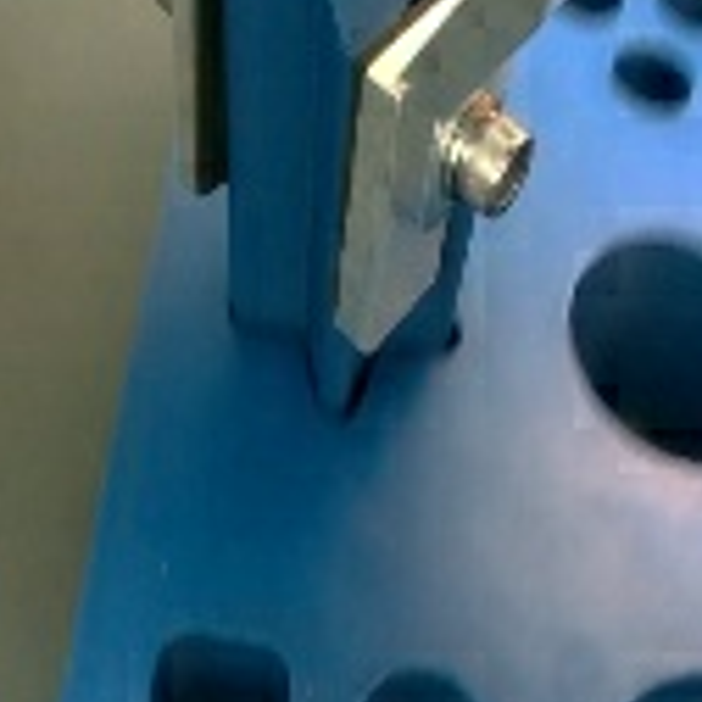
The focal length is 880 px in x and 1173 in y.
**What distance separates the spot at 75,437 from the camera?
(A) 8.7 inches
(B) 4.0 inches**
A

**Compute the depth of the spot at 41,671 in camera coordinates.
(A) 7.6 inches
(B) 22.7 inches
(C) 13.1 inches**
A

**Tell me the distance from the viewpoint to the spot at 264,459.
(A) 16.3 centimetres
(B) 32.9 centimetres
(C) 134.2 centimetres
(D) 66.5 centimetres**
A

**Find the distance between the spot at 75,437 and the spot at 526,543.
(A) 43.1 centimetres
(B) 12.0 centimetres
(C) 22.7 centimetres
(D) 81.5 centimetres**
B

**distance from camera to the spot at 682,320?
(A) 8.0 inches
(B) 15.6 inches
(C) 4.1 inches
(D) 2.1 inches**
A

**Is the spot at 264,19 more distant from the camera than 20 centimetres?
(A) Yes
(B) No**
B

